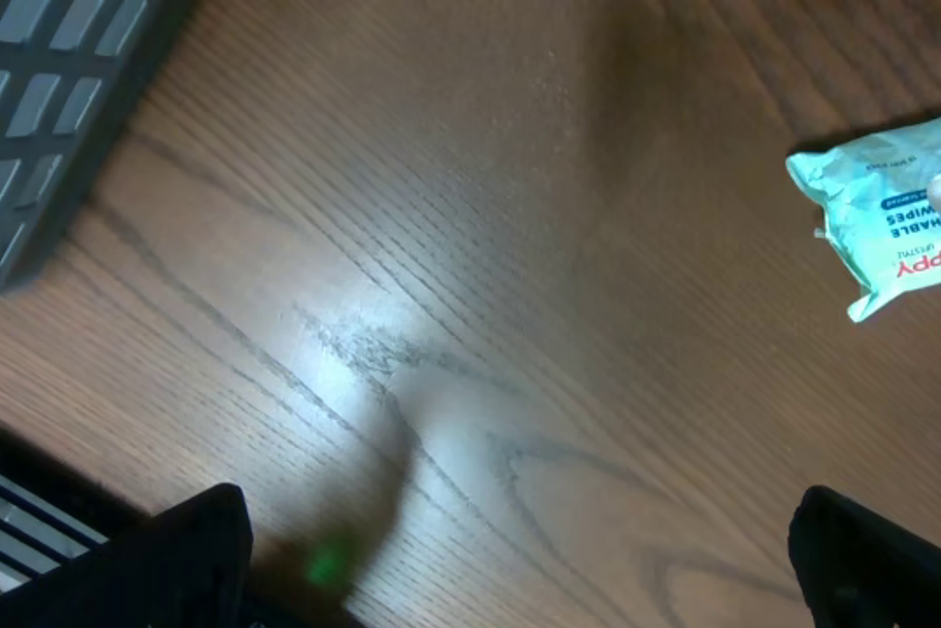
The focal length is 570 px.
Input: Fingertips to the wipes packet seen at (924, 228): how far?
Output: Close to 23.3 cm.
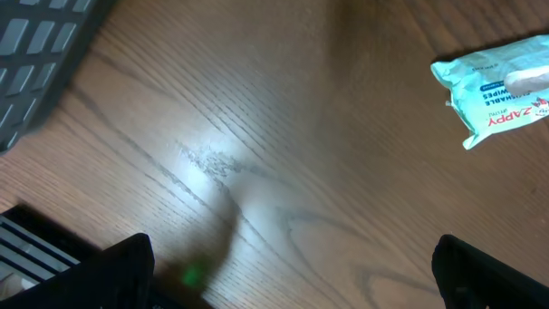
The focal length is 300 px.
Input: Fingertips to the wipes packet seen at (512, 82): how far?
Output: Close to 24.6 cm.
